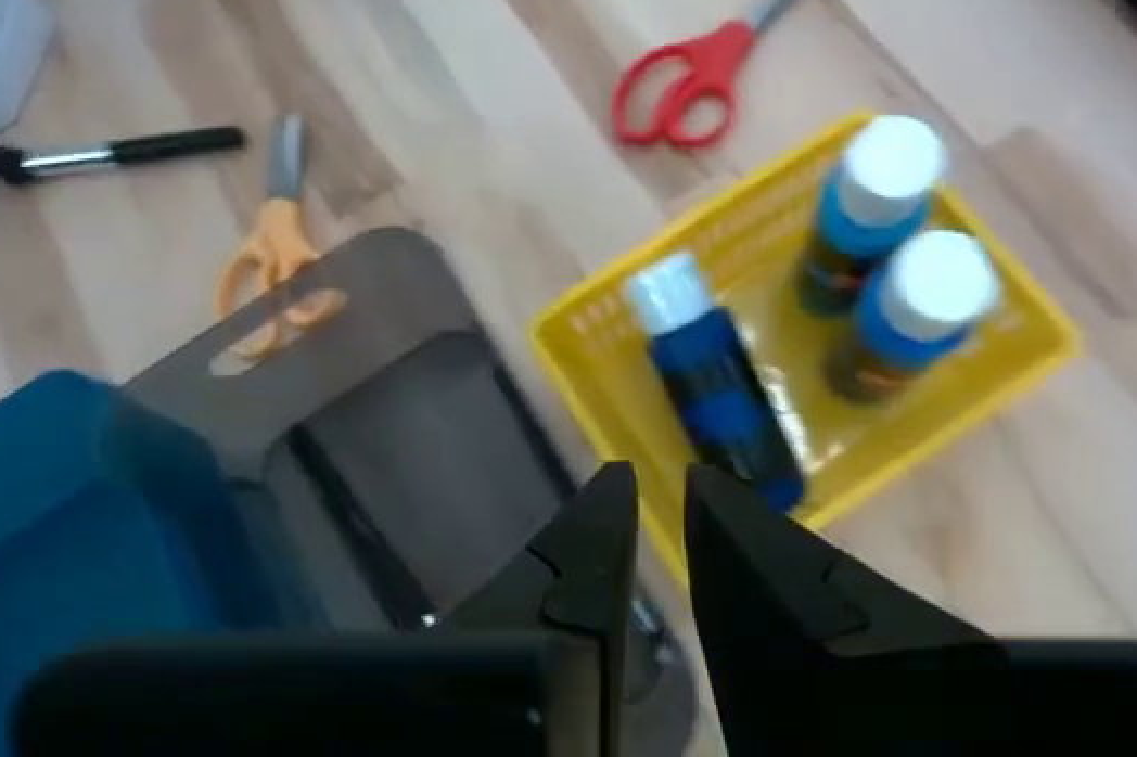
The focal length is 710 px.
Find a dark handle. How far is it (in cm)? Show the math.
Position in the image: (207, 139)
Edges: (112, 154), (243, 135)
Apparent size = sqrt((243 - 112)^2 + (154 - 135)^2) = 132 px
True size: about 7.1 cm
Distance = focal length * true size / apparent size = 710 * 7.1 / 132 = 38.2 cm
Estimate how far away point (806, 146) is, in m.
0.256
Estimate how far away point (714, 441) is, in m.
0.247
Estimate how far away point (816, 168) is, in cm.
26.8
